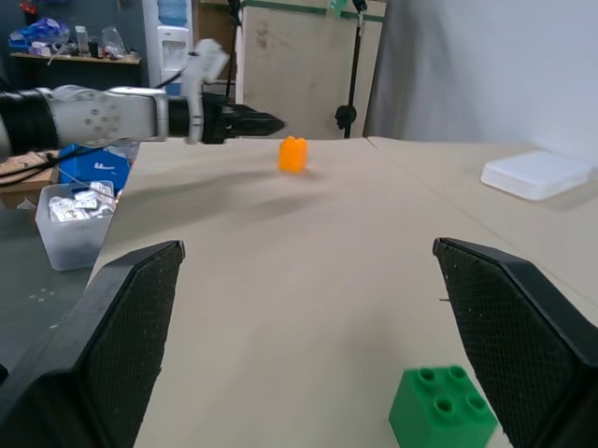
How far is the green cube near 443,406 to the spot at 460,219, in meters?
0.304m.
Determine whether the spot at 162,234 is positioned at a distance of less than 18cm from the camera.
No.
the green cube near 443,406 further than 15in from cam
No.
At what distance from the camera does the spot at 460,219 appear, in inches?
16.8in.
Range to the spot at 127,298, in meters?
0.069m.
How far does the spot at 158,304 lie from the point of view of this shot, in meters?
0.084m.
